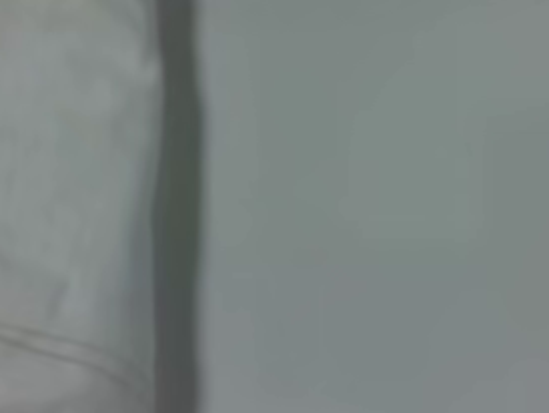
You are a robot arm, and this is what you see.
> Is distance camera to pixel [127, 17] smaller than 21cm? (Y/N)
N.
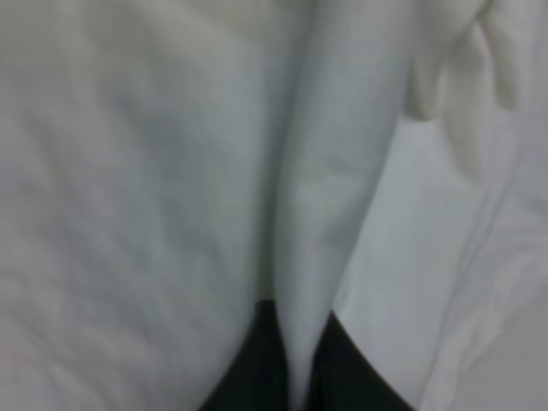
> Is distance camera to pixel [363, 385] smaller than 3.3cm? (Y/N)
N.
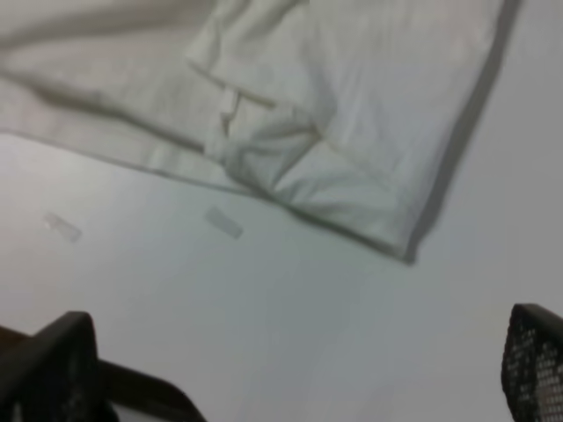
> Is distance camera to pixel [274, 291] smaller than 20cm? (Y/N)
N.
